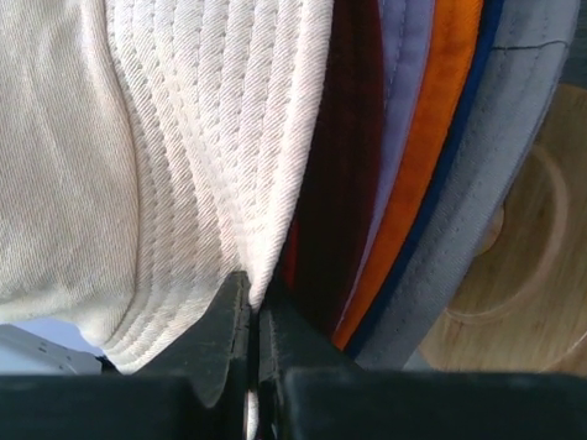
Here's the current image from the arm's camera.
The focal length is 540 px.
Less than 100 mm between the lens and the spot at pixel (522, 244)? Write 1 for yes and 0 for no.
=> 0
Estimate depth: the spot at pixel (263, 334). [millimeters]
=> approximately 101 mm
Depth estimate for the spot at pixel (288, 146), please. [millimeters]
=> approximately 123 mm
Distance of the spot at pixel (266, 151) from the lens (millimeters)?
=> approximately 128 mm
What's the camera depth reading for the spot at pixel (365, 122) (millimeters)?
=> approximately 139 mm
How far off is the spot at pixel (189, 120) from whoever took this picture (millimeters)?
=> approximately 139 mm
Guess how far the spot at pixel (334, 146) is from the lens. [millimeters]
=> approximately 143 mm
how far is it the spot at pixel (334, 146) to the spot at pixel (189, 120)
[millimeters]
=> approximately 39 mm
